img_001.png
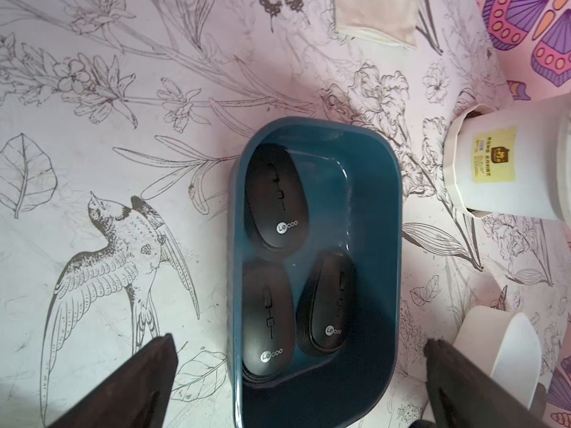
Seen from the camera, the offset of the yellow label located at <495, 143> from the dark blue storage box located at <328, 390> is 219 millimetres right, 248 millimetres up and 69 millimetres forward.
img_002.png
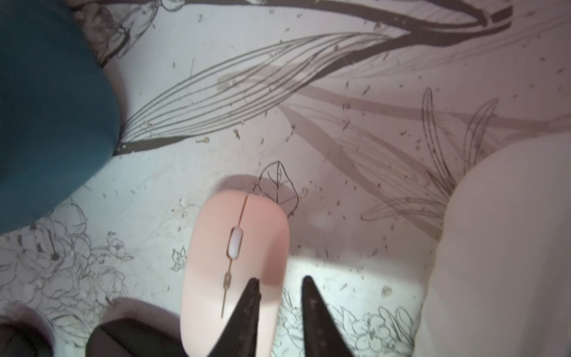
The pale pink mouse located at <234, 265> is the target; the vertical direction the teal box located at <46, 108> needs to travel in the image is down.
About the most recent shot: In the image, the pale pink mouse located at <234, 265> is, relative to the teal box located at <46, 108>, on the right.
